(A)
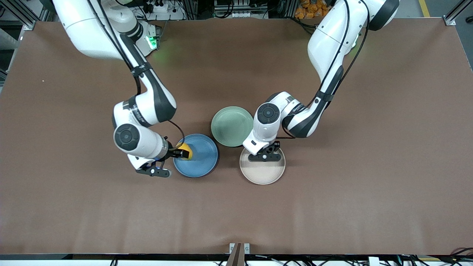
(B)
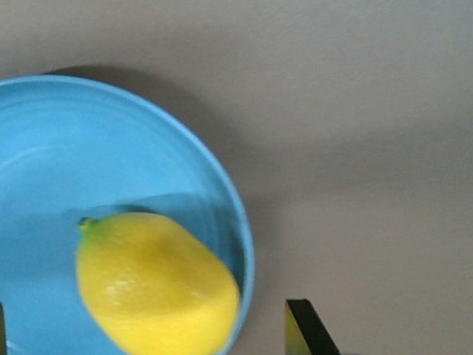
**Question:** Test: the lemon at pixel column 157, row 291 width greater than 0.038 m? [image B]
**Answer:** yes

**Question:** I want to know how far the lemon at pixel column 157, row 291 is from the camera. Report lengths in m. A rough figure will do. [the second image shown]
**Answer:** I'd say 0.20 m.

